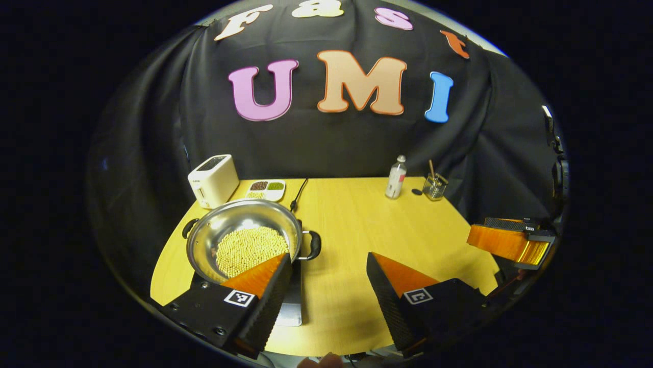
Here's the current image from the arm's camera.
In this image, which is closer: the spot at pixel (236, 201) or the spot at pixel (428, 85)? In the depth comparison of the spot at pixel (236, 201) and the spot at pixel (428, 85), the closer one is the spot at pixel (236, 201).
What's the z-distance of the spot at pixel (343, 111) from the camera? Judging by eye, the spot at pixel (343, 111) is 55.9 centimeters from the camera.
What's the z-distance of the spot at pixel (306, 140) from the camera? The camera's distance to the spot at pixel (306, 140) comes out to 63.2 centimeters.
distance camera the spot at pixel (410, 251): Judging by eye, the spot at pixel (410, 251) is 38.2 centimeters from the camera.
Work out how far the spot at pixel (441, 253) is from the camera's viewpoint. The camera sees the spot at pixel (441, 253) at a depth of 35.6 centimeters.
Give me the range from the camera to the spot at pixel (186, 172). The scene depth at the spot at pixel (186, 172) is 62.4 centimeters.
